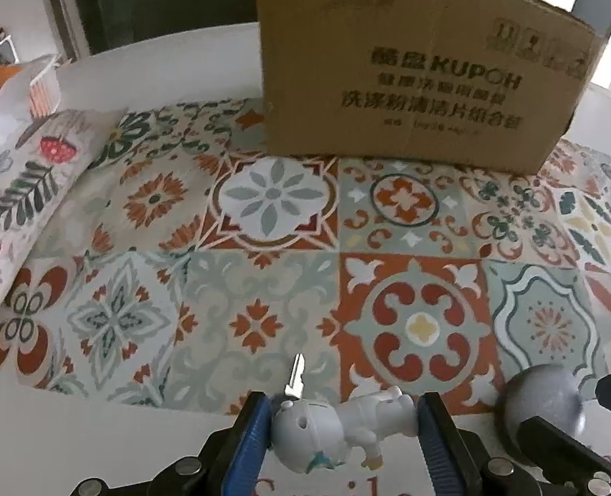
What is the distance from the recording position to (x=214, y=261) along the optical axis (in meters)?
0.215

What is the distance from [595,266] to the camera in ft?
0.689

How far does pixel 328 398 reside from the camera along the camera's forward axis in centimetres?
16.3

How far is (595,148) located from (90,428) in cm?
56.6

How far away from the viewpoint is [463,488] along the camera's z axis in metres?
0.059

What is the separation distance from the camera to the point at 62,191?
0.818ft

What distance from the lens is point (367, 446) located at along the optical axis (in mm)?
100

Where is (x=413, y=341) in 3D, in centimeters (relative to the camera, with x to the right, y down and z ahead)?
(5.9, 5.0, 18.0)

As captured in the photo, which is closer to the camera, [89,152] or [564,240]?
[564,240]

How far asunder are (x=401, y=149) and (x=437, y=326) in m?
0.140

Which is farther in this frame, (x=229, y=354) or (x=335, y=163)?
(x=335, y=163)

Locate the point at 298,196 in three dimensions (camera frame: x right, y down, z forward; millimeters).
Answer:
(-6, -36, 245)

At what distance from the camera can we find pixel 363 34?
180mm

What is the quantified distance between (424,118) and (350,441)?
21.4cm

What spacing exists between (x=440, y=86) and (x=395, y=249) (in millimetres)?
117

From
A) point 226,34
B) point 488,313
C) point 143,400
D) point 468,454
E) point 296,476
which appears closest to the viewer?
point 468,454

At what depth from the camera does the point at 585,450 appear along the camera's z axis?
0.075 m

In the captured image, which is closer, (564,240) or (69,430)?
(69,430)

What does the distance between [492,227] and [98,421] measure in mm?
287

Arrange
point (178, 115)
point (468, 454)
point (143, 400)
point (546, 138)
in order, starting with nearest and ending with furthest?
point (468, 454) → point (143, 400) → point (546, 138) → point (178, 115)

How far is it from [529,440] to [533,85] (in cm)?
22.4

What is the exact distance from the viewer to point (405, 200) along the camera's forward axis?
244 mm

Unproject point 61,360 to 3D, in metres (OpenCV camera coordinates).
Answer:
(-0.160, 0.062, 0.178)
